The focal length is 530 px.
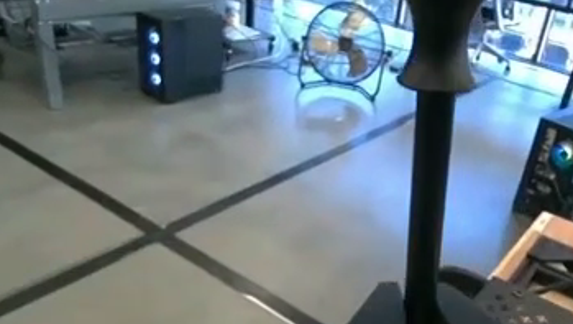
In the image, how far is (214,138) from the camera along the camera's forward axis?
9.864 feet

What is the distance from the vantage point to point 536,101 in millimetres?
4183

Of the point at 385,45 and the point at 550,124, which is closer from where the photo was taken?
the point at 550,124

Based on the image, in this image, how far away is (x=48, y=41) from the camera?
9.978 feet

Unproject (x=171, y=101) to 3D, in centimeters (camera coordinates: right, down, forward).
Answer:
(-67.5, -35.7, 340.4)

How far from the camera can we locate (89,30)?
141.44 inches

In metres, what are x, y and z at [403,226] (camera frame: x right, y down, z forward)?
(0.520, 0.282, 2.312)

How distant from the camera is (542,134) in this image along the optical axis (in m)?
2.322

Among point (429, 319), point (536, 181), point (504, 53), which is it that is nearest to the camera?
point (429, 319)

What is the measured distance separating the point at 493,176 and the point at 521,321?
2679mm

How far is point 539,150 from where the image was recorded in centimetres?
234.0

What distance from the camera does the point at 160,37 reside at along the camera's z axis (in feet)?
10.549

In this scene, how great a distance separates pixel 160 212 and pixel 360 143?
1.305 meters

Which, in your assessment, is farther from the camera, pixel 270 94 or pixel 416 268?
pixel 270 94

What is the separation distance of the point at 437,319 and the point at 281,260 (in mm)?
1976

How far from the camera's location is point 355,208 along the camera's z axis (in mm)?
2425

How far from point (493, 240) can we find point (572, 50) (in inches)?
109.30

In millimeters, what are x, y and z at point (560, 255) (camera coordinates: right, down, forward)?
(339, 114, 610)

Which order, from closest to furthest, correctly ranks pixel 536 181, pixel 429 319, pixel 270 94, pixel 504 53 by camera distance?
1. pixel 429 319
2. pixel 536 181
3. pixel 270 94
4. pixel 504 53

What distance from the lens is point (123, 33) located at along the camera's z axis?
3628 millimetres

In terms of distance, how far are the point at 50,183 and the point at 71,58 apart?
5.362ft

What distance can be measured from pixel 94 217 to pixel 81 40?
161.1 centimetres

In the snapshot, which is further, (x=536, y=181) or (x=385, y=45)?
(x=385, y=45)
